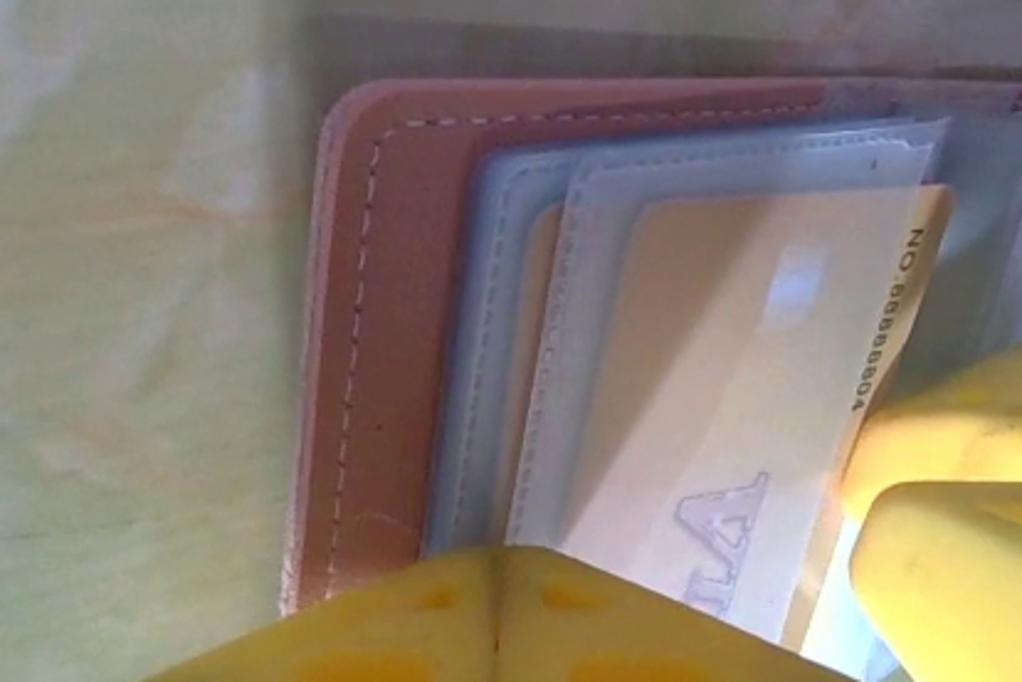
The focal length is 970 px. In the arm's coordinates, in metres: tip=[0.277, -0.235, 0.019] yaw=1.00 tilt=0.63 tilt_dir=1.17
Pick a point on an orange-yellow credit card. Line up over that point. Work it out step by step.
Orange-yellow credit card: at (736, 362)
Spot straight below the gripper: (497, 537)
Error right in the image ≈ 0.031 m
Error up in the image ≈ 0.011 m
Image right, in the arm's axes = (cos(yaw), sin(yaw)) = (cos(1.00), sin(1.00)) = (0.540, 0.841)
Image up, in the arm's axes = (-sin(yaw), cos(yaw)) = (-0.841, 0.540)
Move = error right · image right + error up · image up = 0.031 · (0.540, 0.841) + 0.011 · (-0.841, 0.540) = (0.007, 0.032) m
New position = tip + move = (0.277, -0.235) + (0.007, 0.032) = (0.284, -0.203) m
Length of the move = √(0.007² + 0.032²) = 0.033 m
Lined up already (within 0.02 m)? 0.033 ≥ 0.02, so no
